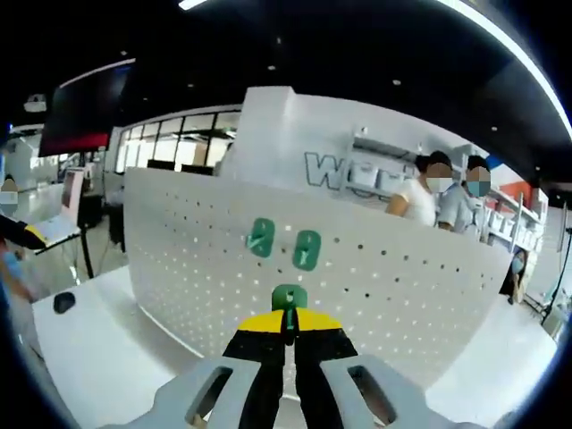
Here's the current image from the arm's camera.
depth from camera for the white pegboard at (375, 295)
I need it in cm. Digits only.
18.3
Along the camera's optical axis, how much farther is the spot at pixel (229, 305) than the small green hook at (289, 300)? I need it in cm. Digits only.
12.1
Which is farther from the spot the photo was taken from, the spot at pixel (250, 270) or the spot at pixel (175, 153)?
spot at pixel (175, 153)
